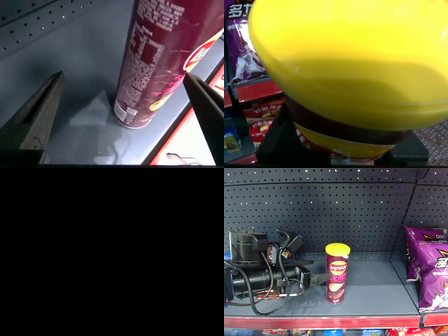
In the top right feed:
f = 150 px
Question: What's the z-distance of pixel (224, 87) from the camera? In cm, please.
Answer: 35.8 cm, roughly.

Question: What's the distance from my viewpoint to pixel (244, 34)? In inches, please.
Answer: It's 13.4 in away.

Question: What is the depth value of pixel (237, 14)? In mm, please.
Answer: Approximately 333 mm.

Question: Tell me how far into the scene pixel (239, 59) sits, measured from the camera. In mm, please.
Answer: Close to 344 mm.

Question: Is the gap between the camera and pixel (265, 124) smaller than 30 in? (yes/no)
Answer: Yes

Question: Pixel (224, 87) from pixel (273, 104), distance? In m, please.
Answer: It comes to 0.354 m.

